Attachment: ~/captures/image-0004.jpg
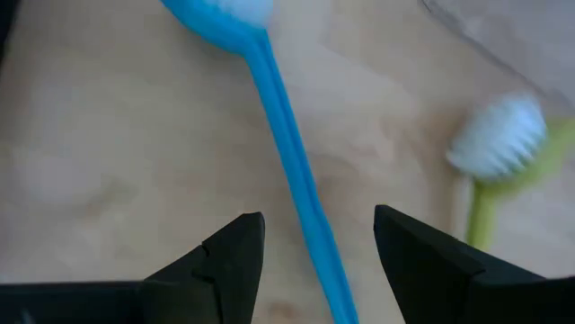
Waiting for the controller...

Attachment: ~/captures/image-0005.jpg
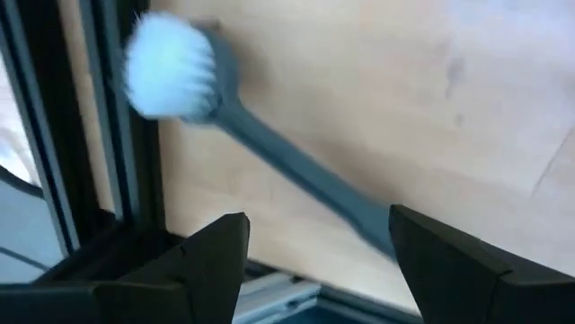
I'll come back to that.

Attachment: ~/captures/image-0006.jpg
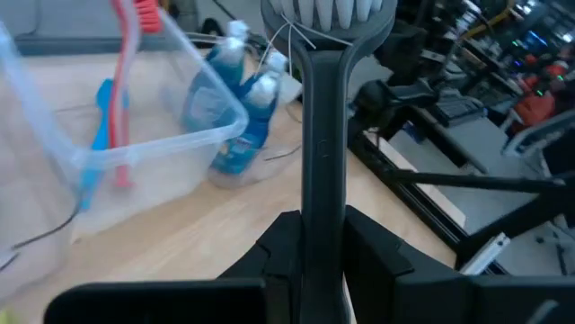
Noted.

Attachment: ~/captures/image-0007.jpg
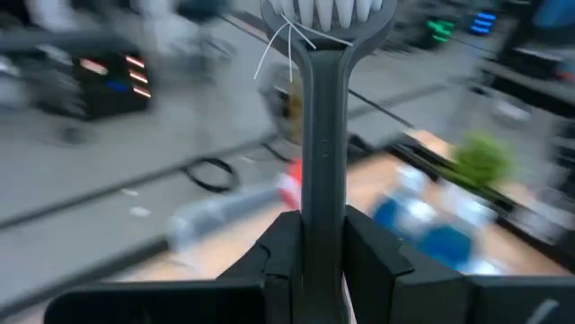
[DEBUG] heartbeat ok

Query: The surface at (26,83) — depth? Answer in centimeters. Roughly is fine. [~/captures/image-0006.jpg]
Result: 23
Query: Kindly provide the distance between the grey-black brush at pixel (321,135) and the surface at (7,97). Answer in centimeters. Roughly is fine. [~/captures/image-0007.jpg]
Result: 289
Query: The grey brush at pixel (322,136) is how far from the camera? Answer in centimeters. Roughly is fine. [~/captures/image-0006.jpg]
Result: 9
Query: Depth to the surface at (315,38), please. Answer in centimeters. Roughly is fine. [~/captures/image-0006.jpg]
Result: 9
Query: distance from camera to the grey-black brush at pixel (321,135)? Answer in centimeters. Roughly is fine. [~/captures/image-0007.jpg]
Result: 9
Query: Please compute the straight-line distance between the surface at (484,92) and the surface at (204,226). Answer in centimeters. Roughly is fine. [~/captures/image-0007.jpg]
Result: 109
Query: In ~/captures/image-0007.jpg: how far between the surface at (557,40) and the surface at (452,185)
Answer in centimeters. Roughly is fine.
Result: 70
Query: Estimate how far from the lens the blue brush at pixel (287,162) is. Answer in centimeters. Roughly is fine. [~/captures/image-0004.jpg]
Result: 14
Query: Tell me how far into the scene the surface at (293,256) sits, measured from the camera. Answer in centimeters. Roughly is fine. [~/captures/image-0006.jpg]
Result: 7
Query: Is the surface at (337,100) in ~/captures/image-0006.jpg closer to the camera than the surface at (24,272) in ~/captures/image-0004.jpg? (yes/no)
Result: Yes.
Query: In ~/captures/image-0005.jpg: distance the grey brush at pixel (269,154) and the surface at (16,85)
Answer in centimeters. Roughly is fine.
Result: 14
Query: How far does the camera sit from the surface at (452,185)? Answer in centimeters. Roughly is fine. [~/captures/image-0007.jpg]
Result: 53
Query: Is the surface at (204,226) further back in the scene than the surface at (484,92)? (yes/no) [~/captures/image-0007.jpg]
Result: No.
